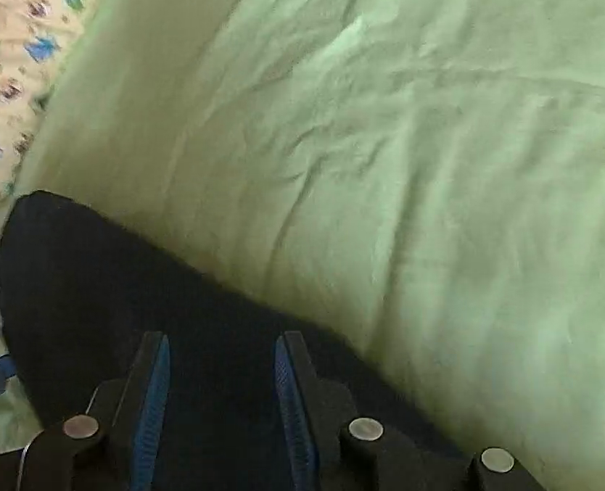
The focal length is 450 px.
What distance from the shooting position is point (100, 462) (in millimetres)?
69

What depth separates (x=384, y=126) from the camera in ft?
0.479

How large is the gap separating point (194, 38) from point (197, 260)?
12.7cm

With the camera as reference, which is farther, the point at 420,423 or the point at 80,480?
the point at 420,423

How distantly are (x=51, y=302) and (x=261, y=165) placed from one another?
129 mm

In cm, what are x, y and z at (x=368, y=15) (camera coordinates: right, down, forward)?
(2.9, -9.0, 16.0)

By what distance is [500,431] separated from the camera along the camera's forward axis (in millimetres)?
106

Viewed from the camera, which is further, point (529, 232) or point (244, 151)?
point (244, 151)

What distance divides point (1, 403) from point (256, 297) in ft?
0.737

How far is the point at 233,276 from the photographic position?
16.8 centimetres

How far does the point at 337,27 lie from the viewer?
16.7 cm

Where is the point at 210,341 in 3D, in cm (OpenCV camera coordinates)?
(-3.1, 3.3, 14.9)

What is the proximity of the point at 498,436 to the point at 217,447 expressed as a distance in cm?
8.9

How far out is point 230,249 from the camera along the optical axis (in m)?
0.172

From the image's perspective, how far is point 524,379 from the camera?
0.346 feet

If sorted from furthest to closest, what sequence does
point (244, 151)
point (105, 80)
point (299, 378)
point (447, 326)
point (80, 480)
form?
1. point (105, 80)
2. point (244, 151)
3. point (447, 326)
4. point (299, 378)
5. point (80, 480)

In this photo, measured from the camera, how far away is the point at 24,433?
22.1 centimetres

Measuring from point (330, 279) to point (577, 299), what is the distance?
0.255 ft

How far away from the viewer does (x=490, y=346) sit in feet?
0.370

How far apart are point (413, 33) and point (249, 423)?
0.146m

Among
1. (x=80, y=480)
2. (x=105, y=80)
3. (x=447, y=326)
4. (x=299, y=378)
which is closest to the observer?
(x=80, y=480)

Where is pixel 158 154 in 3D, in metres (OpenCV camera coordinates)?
(-0.071, -0.046, 0.211)

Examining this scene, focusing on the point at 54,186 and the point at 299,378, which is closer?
the point at 299,378
